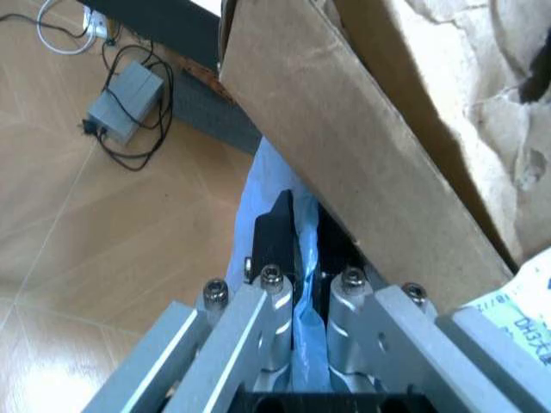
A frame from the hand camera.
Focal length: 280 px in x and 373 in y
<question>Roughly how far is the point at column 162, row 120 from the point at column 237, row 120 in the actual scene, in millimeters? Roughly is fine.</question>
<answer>279</answer>
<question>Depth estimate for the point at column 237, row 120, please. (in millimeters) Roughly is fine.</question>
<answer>1023</answer>
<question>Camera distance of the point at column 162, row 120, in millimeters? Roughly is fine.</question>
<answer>1033</answer>
